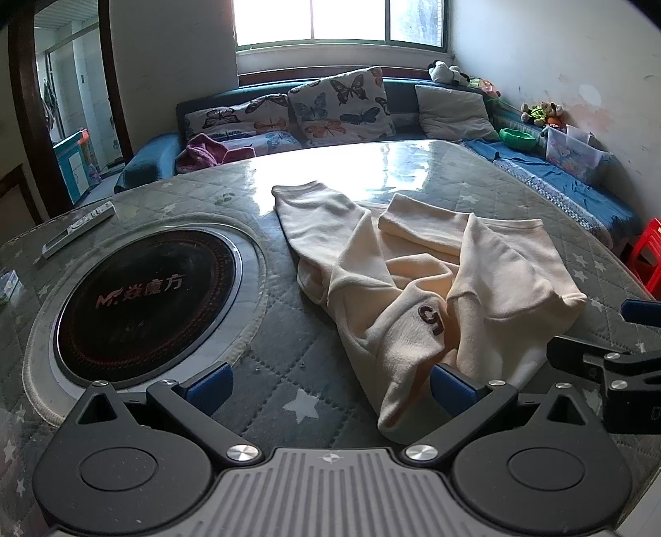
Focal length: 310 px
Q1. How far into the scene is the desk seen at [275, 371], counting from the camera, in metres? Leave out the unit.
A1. 0.206

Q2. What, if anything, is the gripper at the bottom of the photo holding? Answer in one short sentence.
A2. The gripper isn't holding anything; its jaws are open.

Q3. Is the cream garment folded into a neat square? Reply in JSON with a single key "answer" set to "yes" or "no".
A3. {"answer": "no"}

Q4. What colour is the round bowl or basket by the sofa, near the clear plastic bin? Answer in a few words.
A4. Bright green

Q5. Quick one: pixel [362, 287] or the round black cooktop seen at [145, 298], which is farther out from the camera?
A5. round black cooktop seen at [145, 298]

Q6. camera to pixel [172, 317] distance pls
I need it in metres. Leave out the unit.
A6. 0.253

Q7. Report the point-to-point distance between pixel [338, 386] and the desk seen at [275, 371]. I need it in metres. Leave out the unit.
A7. 0.045

